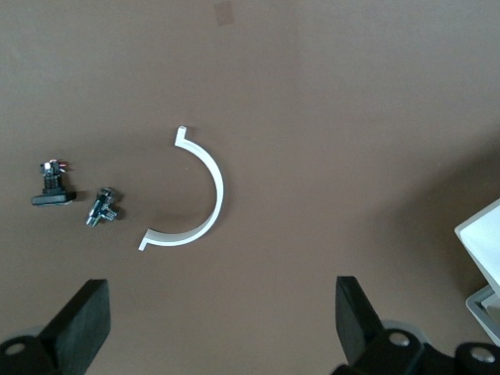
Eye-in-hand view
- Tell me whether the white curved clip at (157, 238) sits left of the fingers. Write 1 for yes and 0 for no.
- 1
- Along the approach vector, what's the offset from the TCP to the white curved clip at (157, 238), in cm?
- About 39.9cm.
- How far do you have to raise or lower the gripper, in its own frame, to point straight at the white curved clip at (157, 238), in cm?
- Down by 11.8cm.
